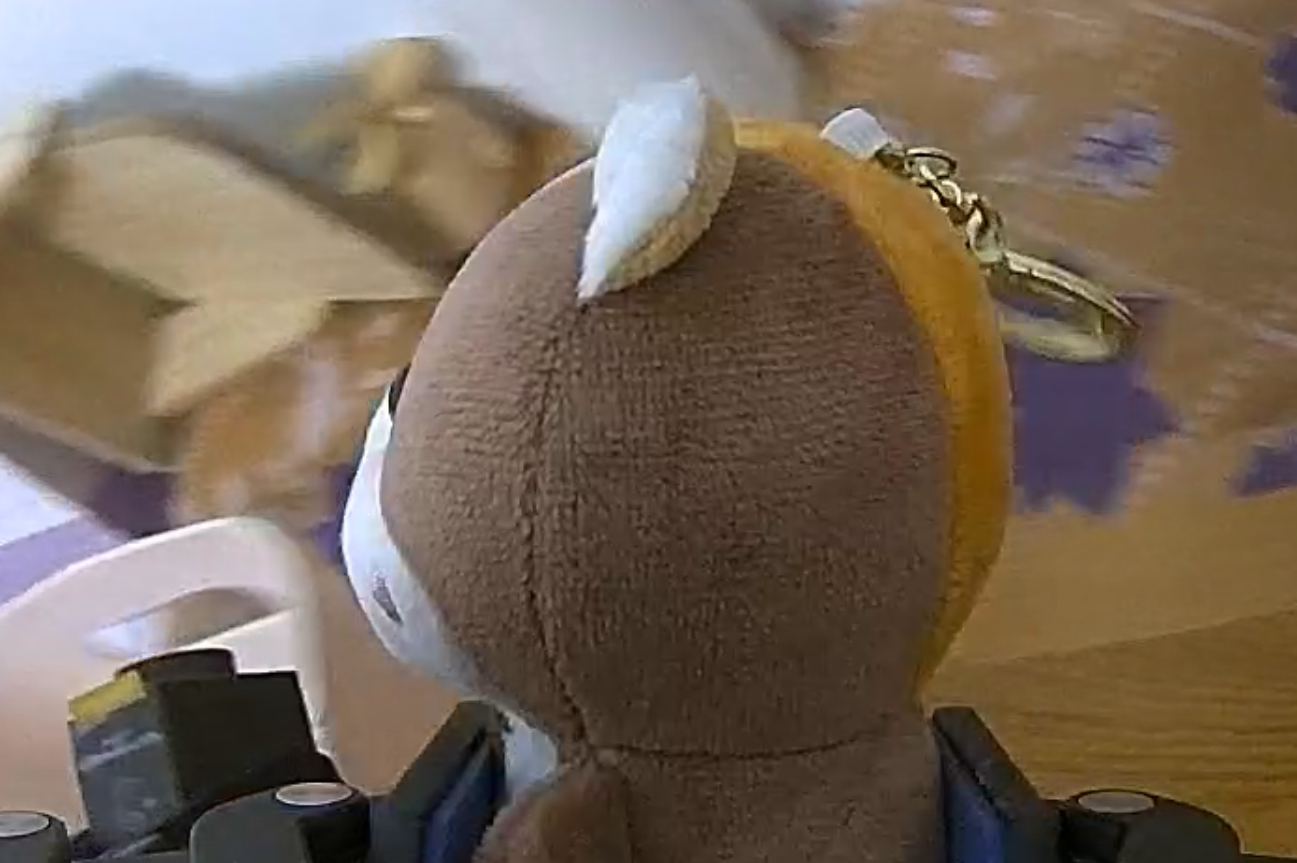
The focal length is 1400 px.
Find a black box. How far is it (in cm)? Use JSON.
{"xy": [167, 729], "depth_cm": 21.7}
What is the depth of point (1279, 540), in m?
0.321
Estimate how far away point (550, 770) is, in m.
0.114
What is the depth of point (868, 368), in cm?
10.7
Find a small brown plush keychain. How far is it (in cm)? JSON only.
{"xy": [709, 477], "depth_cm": 10.4}
